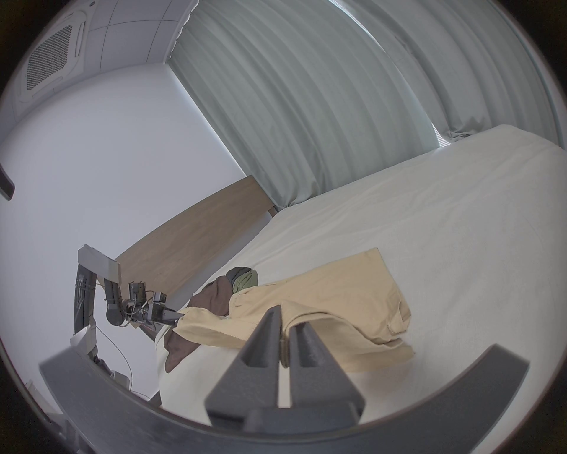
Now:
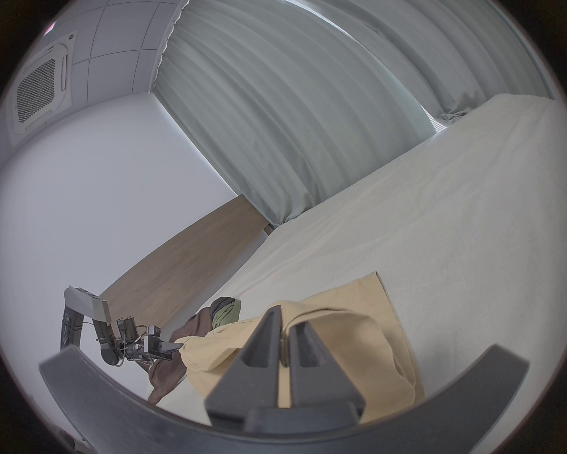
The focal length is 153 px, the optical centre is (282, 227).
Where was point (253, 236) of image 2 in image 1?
[259, 215]
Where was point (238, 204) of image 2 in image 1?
[247, 184]
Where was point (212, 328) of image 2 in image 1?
[233, 292]
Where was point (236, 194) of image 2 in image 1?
[245, 174]
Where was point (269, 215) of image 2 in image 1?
[275, 197]
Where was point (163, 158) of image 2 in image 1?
[176, 132]
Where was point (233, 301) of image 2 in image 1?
[250, 270]
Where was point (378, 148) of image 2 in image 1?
[385, 151]
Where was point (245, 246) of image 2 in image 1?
[251, 224]
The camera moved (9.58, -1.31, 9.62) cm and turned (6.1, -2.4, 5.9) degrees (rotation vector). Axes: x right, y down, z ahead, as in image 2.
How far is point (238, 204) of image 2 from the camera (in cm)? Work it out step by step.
Match in image 1: (247, 184)
Lens distortion: small
With the camera's turn undone = (247, 184) rotated by (-6.1, 2.4, -5.9) degrees = (251, 205)
Disparity in x = 251 - 238 = 13 px
Pixels from centre = 251 - 282 = -31 px
Depth = (focal length * move right - pixels from centre * move ahead) / disparity = (153 * 9.58 - (-31) * 9.62) / 13 = (1465.74 - (-298.22)) / 13 = 1763.96 / 13 = 135.7 cm
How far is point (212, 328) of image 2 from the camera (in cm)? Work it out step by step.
Match in image 1: (233, 292)
Lens distortion: too large to triangulate
Depth ≈ 42.8 cm
